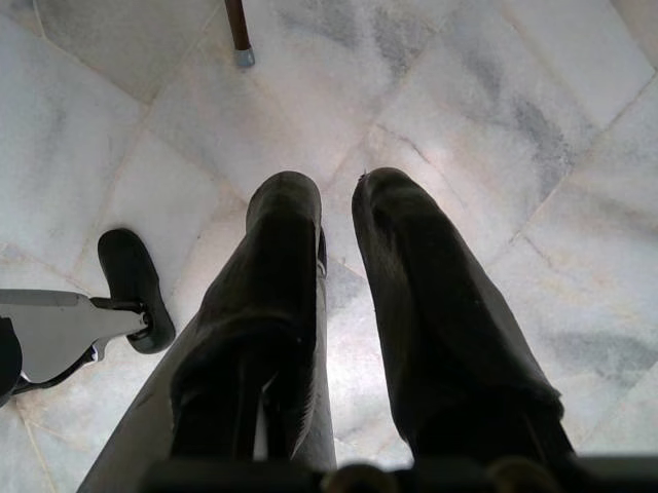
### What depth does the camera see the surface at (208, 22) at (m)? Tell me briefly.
Approximately 0.586m.

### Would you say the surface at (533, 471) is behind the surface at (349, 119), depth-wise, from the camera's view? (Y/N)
N

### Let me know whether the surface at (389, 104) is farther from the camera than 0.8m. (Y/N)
N

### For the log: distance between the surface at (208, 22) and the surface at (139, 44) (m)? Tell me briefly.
About 0.104m, straight-line.

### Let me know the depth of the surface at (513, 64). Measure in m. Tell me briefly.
Roughly 0.600m.

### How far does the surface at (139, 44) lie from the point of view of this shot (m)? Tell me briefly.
Its depth is about 0.588m.

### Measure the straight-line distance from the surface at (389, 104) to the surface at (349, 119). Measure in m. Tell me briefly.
I'd say 0.063m.

